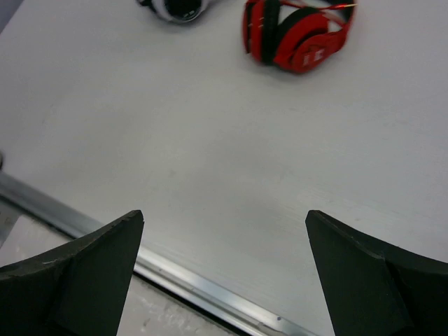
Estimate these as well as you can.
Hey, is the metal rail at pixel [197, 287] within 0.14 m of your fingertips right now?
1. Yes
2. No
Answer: 2
